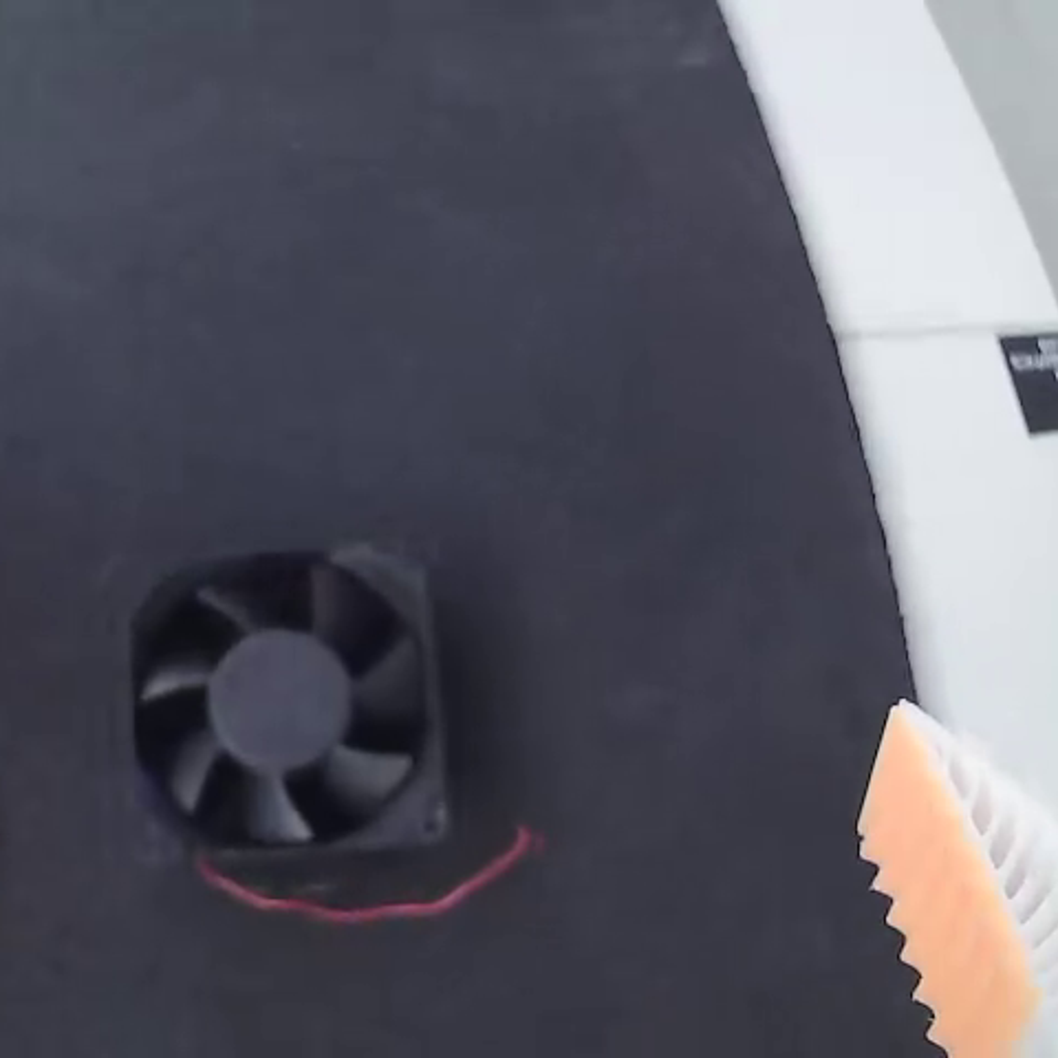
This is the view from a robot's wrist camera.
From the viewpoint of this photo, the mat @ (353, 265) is 17.3 inches away.
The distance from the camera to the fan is 14.1 inches.
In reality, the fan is 3.6 inches wide.
